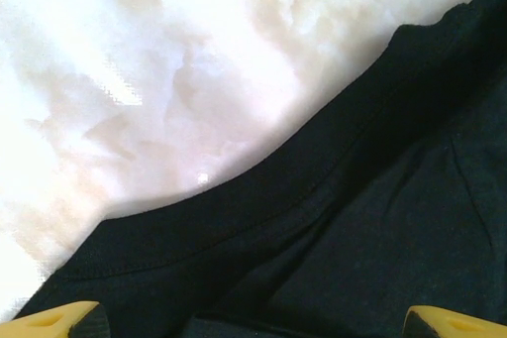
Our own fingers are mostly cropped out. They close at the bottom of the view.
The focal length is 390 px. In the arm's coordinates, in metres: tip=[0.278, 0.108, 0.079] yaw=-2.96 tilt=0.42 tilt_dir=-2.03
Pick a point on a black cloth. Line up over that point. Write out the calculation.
Black cloth: pixel (256, 296)
Going straight down, the gripper lands at: (212, 248)
Gap right in the image: about 0.015 m
Gap up in the image: about -0.018 m
Image right, in the arm's axes = (cos(yaw), sin(yaw)) = (cos(-2.96), sin(-2.96)) = (-0.984, -0.181)
Image up, in the arm's axes = (-sin(yaw), cos(yaw)) = (0.181, -0.984)
Move = gap right * image right + gap up * image up = 0.015 * (-0.984, -0.181) + (-0.018) * (0.181, -0.984) = (-0.018, 0.015) m
New position = tip + move = (0.278, 0.108) + (-0.018, 0.015) = (0.260, 0.123) m
Length of the move = sqrt((-0.018)^2 + 0.015^2) = 0.023 m
Lined up before the move (within 0.02 m)? 0.023 >= 0.02, so no
